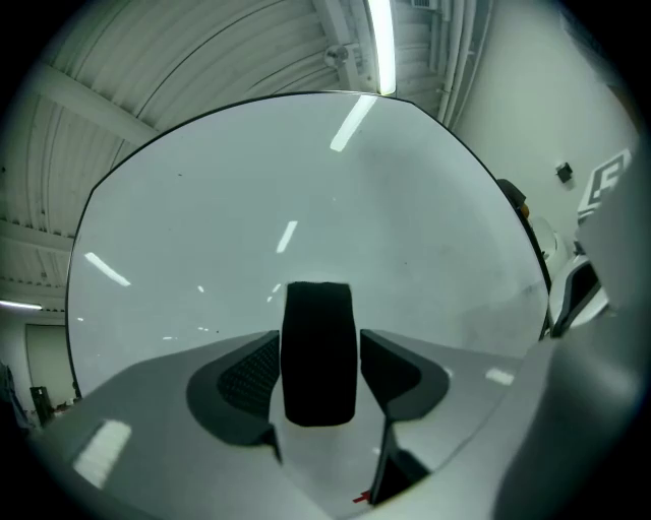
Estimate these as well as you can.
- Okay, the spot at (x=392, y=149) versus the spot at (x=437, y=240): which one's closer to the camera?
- The spot at (x=437, y=240).
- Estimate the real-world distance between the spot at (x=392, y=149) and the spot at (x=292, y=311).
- 30.1 centimeters.
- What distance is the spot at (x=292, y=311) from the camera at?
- 10.3 centimeters.
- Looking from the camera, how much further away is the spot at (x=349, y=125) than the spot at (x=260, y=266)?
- 10.5 centimeters.
